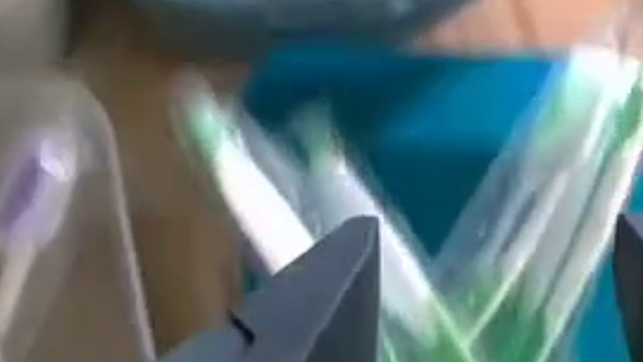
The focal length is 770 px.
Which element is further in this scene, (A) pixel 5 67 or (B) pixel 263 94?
(B) pixel 263 94

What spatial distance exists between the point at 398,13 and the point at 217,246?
0.086 m

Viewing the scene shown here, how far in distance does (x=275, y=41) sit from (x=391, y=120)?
0.044m

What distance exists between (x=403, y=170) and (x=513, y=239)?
0.040 meters

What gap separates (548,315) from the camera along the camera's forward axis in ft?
0.706

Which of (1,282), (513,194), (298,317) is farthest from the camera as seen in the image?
(513,194)

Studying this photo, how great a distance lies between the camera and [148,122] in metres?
0.238

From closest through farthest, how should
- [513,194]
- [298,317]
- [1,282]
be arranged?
[298,317] → [1,282] → [513,194]

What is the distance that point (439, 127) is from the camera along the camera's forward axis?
0.237 metres

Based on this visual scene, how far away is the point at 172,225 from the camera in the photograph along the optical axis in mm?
232

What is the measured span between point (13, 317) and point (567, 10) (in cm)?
23.3

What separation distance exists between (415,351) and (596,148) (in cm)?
7.5

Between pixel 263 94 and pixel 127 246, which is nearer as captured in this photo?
pixel 127 246

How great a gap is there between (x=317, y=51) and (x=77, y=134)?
0.069 metres

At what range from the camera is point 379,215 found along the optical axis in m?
0.219

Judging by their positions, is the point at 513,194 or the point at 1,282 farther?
the point at 513,194

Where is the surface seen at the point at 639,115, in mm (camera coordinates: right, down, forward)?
(90, -18, 208)

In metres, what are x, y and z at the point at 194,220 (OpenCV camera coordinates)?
(-0.036, 0.011, 0.235)

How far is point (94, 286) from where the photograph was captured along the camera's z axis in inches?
8.08

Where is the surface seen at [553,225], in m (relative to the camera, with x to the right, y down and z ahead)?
(0.066, 0.013, 0.214)

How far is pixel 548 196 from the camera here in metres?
0.213

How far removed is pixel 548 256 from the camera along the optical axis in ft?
0.703

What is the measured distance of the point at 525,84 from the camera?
22.8 centimetres
